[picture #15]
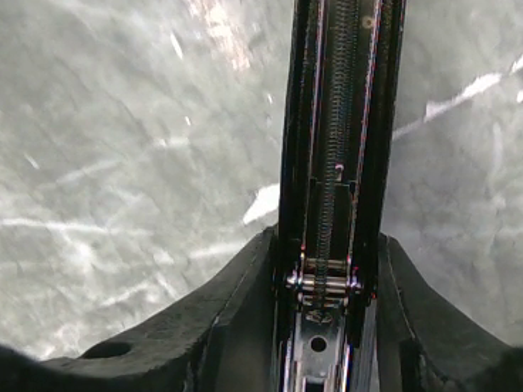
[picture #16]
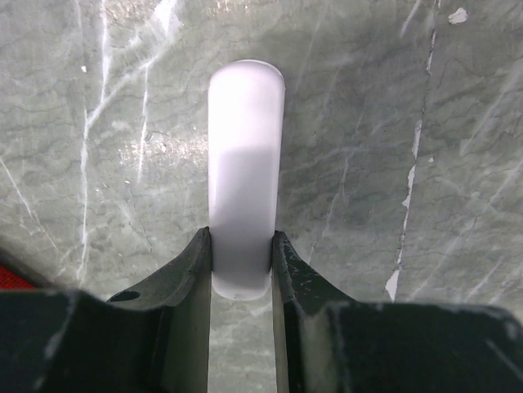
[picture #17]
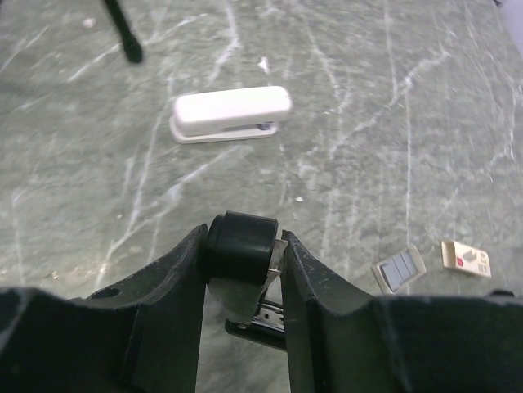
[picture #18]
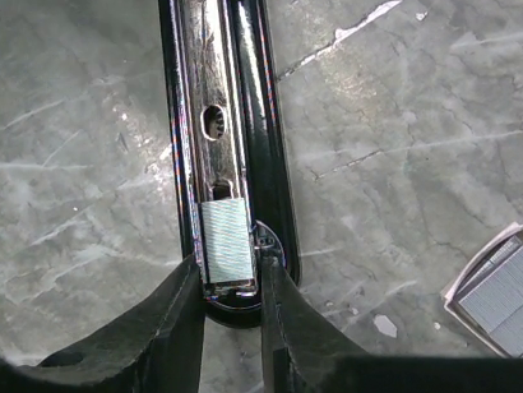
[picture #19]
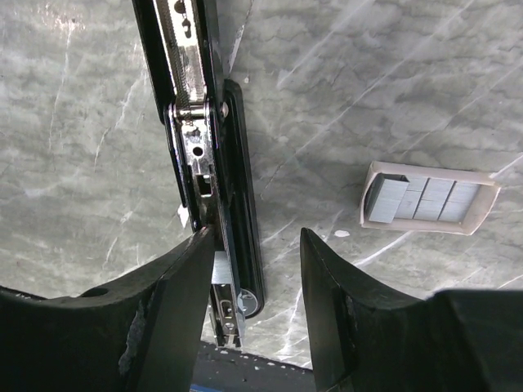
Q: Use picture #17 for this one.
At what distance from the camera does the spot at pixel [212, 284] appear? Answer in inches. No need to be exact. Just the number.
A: 6
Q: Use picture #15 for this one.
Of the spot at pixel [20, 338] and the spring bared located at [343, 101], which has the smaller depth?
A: spring bared located at [343, 101]
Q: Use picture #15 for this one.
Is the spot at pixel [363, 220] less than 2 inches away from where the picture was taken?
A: Nope.
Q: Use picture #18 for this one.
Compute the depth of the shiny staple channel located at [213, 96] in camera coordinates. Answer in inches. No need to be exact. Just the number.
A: 6
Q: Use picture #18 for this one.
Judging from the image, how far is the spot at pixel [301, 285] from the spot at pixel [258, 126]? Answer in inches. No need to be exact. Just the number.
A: 2
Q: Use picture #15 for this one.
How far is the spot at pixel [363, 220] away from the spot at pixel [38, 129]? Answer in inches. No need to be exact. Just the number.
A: 4
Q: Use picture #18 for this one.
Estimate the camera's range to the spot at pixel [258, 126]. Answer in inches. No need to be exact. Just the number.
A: 6
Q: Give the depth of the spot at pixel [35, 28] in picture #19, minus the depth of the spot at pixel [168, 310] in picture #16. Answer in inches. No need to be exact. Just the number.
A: 3
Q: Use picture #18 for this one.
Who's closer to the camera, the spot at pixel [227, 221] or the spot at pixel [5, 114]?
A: spot at pixel [227, 221]
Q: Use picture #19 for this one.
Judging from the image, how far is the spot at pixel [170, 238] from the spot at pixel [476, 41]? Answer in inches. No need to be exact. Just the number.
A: 7
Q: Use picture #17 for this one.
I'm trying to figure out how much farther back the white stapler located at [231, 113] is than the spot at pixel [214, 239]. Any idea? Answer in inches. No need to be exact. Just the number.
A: 5
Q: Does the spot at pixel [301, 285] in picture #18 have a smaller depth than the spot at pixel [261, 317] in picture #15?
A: Nope.
